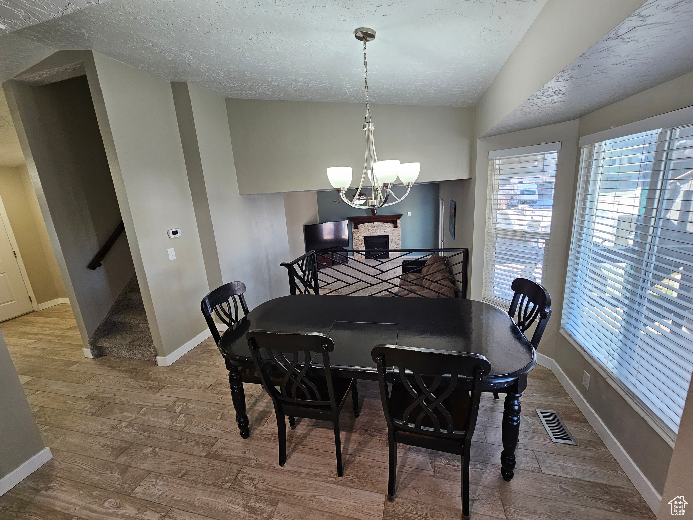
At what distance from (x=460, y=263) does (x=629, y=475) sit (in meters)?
2.31

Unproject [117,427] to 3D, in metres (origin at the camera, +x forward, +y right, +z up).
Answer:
(2.09, -1.72, -1.26)

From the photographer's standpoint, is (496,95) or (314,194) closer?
(496,95)

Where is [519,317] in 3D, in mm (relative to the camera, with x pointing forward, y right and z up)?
(1855, 1158, -381)

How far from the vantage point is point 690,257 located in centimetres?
128

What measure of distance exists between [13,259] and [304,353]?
232 inches

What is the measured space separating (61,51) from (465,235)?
13.7 ft

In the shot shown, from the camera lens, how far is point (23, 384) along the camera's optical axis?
2711mm

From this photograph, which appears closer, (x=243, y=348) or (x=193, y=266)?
(x=243, y=348)

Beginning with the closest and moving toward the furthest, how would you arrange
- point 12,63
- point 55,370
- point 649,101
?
point 649,101
point 12,63
point 55,370

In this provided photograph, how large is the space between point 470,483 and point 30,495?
2.54 meters

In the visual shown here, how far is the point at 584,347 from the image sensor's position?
2.05 meters

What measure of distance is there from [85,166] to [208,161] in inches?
53.0

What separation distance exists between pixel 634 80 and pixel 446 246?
414 centimetres

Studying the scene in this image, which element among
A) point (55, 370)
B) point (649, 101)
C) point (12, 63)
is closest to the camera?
point (649, 101)

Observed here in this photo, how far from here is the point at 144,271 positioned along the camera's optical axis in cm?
259

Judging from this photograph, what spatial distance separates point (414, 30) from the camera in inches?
68.6

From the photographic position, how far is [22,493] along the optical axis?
1630 millimetres

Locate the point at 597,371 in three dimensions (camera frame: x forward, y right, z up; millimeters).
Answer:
(1861, 1680, -747)

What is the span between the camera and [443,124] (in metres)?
3.27

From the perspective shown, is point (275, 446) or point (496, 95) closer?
point (275, 446)

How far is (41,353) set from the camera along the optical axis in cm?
321

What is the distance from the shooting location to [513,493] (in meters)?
1.50
